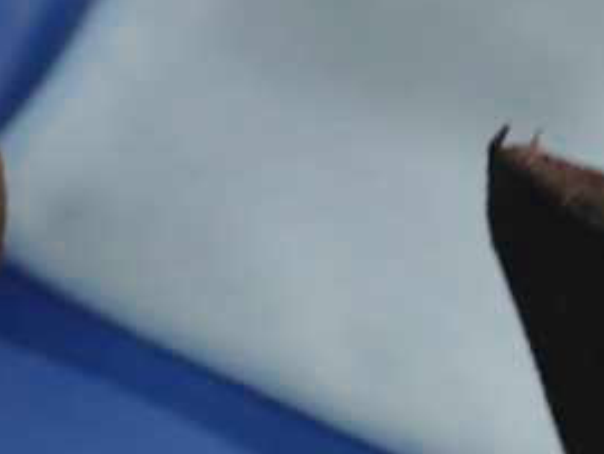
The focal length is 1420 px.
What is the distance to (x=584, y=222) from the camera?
0.441 feet

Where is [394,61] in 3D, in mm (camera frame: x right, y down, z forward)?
(20, -35, 304)

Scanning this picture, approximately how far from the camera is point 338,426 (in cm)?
26.6

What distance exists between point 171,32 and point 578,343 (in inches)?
6.82

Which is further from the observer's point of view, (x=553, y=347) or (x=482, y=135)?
(x=482, y=135)

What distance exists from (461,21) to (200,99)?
0.062m

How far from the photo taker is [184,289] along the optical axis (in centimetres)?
27.3

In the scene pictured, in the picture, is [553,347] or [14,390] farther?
[14,390]

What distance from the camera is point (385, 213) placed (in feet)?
0.941

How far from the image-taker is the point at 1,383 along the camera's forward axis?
261 mm

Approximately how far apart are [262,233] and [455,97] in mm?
53

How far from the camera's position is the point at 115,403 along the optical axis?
26.3 centimetres

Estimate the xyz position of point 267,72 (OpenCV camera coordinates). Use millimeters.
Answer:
(-7, -32, 298)

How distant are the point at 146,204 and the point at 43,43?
1.74 inches

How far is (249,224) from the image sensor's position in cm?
28.2

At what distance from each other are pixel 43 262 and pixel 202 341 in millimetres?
34

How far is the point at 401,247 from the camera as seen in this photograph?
28.4 centimetres

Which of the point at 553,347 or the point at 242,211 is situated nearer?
the point at 553,347

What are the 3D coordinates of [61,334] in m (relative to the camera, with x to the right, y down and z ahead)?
(-0.045, 0.020, 0.268)

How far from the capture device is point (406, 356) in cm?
27.3
